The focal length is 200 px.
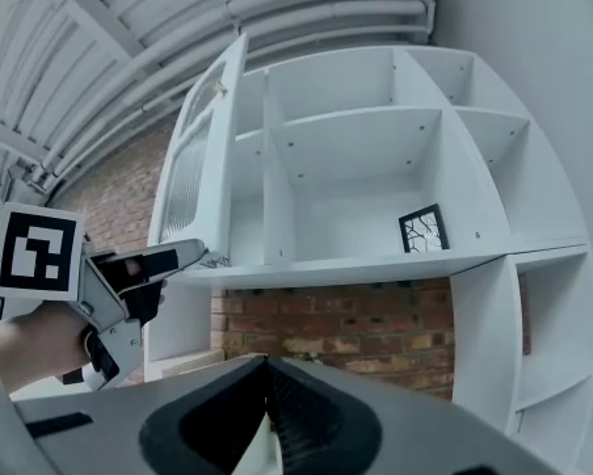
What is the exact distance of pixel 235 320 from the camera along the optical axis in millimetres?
591

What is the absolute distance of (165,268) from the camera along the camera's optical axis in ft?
0.526

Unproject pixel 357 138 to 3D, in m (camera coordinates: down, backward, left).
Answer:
(-0.237, -0.453, -0.148)

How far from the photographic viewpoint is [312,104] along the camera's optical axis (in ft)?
2.161

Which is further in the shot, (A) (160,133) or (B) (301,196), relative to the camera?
(A) (160,133)

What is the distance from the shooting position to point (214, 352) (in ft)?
1.551

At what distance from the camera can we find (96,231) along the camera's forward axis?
93.5 cm

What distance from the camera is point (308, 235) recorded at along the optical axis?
0.575m

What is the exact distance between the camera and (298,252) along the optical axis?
0.565m

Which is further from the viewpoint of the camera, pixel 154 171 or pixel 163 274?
pixel 154 171

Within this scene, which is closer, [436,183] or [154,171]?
[436,183]

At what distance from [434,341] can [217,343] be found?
0.676m

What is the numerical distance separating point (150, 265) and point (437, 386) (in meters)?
0.717

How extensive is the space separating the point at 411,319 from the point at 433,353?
0.398 ft

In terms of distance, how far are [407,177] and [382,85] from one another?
33.7 cm

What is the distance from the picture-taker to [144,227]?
821 mm

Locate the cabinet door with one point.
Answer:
[221, 143]

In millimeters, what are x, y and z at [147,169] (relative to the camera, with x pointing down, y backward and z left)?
(-431, -976, 876)
